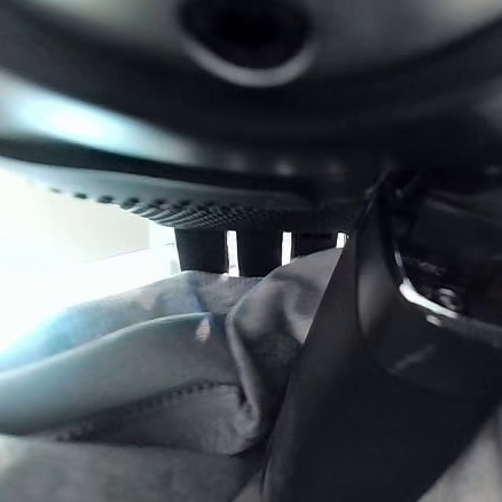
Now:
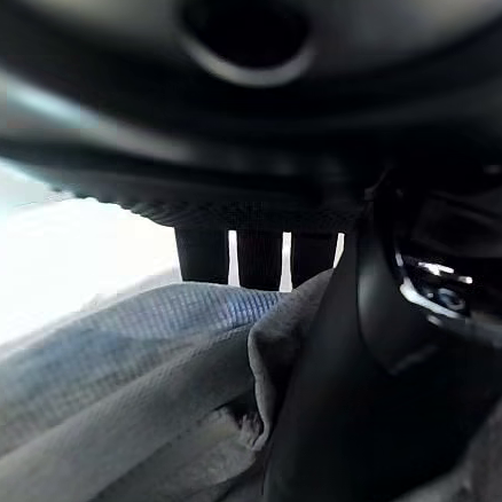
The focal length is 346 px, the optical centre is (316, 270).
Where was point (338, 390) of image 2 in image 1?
on the gripper
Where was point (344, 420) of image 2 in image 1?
on the gripper
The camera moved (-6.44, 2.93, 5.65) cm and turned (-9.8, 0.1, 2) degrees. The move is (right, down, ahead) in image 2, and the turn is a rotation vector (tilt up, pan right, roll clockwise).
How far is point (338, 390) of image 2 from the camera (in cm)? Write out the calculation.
Same point in image 1: it moves with the camera, so can't triangulate
Depth ~ 7.2 cm
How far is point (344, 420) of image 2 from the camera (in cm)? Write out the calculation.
Same point in image 1: it moves with the camera, so can't triangulate
Depth ~ 7.2 cm
